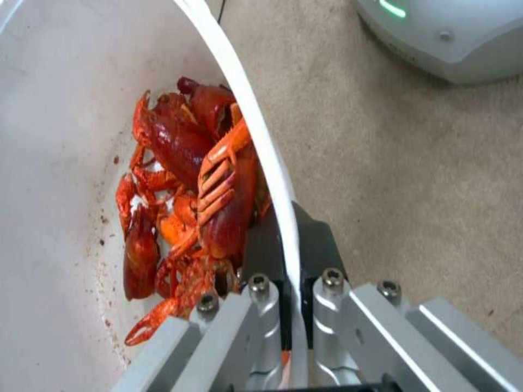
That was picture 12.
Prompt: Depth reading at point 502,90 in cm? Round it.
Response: 55 cm

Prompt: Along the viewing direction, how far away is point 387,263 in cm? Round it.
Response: 65 cm

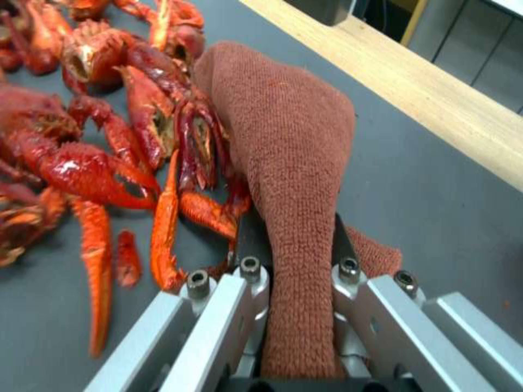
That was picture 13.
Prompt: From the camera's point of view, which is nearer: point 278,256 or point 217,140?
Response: Point 278,256

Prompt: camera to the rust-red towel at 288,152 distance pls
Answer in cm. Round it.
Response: 11 cm

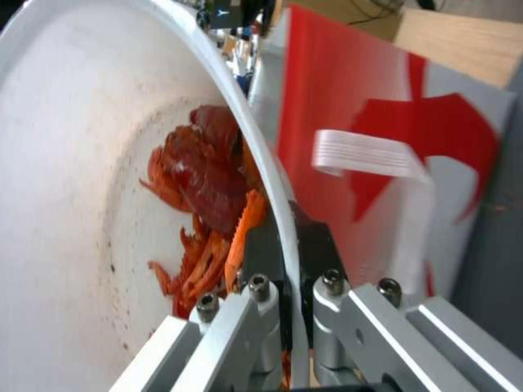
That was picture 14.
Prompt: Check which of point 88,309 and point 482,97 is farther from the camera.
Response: Point 482,97

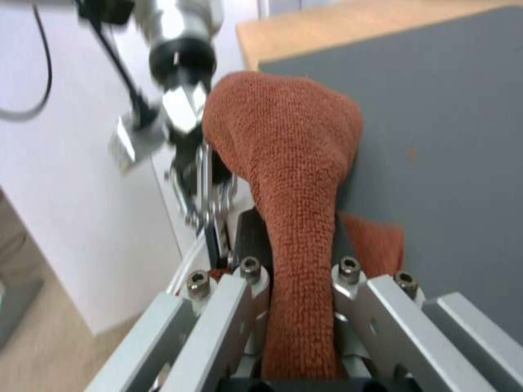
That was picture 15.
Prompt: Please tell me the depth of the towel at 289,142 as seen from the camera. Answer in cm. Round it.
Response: 12 cm

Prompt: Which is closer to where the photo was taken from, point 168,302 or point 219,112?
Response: Point 168,302

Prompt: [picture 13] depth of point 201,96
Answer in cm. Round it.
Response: 17 cm

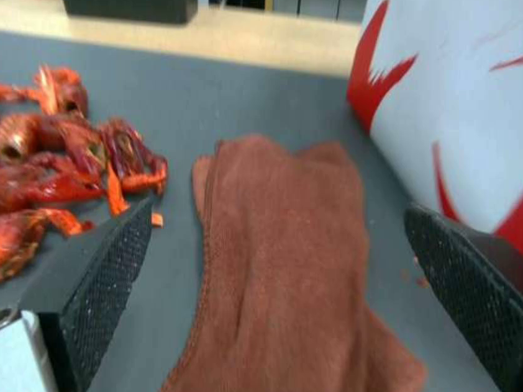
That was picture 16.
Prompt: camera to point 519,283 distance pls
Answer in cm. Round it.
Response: 8 cm

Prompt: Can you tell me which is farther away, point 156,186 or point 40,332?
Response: Point 156,186

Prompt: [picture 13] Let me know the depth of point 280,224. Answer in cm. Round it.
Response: 10 cm

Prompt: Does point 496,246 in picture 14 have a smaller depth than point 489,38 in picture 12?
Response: Yes

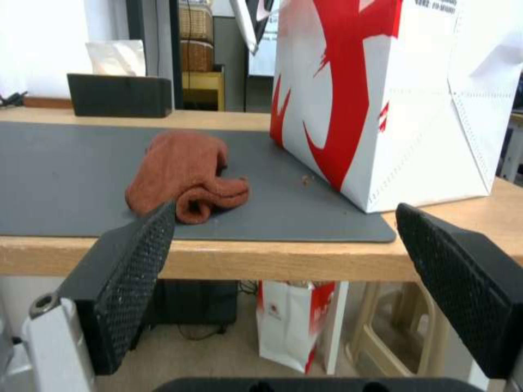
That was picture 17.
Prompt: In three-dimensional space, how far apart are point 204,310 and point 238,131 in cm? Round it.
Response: 80 cm

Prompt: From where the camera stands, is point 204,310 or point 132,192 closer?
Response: Point 132,192

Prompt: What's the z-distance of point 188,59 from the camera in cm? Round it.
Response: 220 cm

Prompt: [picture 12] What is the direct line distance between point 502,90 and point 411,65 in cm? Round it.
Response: 18 cm

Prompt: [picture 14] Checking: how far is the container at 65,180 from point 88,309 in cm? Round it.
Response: 9 cm

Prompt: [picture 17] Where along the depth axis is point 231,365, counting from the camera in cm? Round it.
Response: 105 cm

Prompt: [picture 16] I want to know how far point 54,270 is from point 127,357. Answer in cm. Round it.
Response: 12 cm

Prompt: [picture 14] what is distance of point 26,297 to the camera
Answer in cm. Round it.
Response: 21 cm

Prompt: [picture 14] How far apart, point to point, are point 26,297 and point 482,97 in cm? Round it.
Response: 50 cm

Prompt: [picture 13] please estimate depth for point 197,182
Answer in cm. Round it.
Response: 16 cm

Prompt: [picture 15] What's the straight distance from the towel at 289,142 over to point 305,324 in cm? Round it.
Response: 6 cm

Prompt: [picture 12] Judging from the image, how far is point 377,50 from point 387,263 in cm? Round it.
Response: 40 cm

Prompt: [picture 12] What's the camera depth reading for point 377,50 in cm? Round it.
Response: 68 cm

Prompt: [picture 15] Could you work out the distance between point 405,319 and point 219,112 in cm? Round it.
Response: 11 cm

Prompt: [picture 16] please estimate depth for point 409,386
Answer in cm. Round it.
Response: 18 cm

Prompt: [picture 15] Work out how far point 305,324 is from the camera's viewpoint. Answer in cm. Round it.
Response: 8 cm

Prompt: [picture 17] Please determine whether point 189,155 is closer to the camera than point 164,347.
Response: Yes

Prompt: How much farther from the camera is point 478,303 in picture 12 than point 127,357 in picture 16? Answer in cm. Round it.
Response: 38 cm

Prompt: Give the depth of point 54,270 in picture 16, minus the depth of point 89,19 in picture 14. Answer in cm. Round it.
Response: -9 cm

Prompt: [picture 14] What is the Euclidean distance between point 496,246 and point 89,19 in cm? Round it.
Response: 45 cm

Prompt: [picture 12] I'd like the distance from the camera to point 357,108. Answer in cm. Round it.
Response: 70 cm

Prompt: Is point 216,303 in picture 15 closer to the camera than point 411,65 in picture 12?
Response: Yes

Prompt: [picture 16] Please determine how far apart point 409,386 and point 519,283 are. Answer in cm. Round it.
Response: 12 cm

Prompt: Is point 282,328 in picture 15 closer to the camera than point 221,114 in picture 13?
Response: Yes

